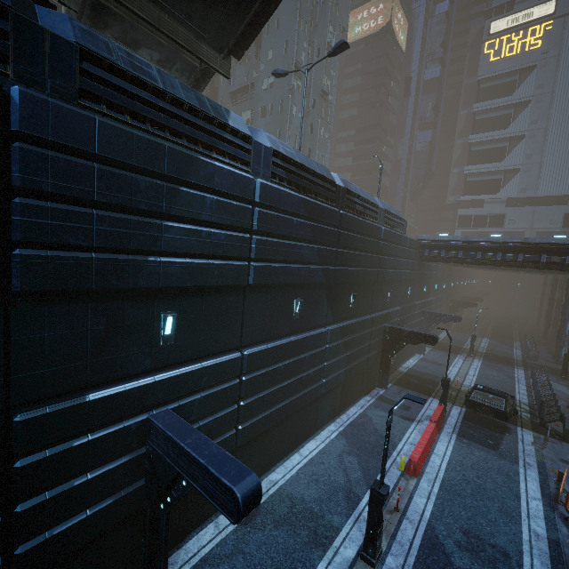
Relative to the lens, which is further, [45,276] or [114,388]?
[114,388]

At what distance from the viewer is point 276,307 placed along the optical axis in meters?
11.4

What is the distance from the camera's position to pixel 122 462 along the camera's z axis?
23.3ft

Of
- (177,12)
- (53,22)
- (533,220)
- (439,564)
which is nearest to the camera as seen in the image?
(53,22)

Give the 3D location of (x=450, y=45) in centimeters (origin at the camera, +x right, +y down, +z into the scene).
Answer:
(3404, -4901, 5841)

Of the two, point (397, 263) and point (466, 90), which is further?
point (466, 90)

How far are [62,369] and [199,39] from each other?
12.3 metres

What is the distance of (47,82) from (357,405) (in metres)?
20.3

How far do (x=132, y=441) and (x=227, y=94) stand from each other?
134 ft

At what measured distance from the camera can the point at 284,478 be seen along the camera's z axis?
478 inches

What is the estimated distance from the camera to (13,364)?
5434mm

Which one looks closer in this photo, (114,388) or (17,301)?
(17,301)

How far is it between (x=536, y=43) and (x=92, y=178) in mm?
78068

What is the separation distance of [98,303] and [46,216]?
2.03m

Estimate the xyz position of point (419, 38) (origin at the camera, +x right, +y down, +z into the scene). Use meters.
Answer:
(26.35, -48.09, 55.66)

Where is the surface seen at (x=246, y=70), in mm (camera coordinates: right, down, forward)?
(-4814, -27244, 36250)

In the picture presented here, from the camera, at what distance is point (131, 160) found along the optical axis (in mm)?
6391

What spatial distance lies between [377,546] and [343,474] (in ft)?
12.8

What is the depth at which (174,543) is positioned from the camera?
8.96m

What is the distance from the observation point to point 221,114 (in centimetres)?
894

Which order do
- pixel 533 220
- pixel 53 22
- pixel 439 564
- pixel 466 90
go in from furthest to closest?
pixel 466 90
pixel 533 220
pixel 439 564
pixel 53 22

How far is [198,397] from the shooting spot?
28.6ft

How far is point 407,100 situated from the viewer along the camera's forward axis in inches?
2253
